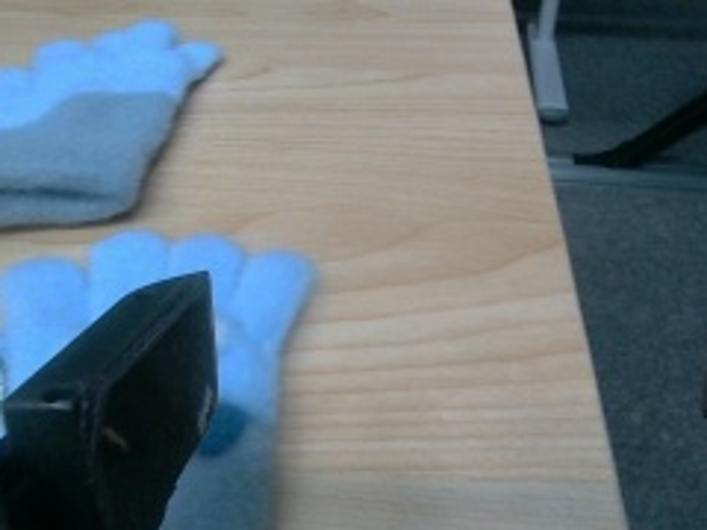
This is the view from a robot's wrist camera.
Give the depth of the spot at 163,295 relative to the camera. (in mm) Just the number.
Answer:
90
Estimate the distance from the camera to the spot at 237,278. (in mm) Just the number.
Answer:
168
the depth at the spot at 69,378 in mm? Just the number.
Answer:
68
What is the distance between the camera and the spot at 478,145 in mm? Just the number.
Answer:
225
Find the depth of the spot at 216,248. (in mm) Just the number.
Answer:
177
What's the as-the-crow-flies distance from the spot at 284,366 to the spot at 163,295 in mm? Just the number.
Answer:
70
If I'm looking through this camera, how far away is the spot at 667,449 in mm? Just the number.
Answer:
796
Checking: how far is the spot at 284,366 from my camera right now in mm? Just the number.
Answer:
156
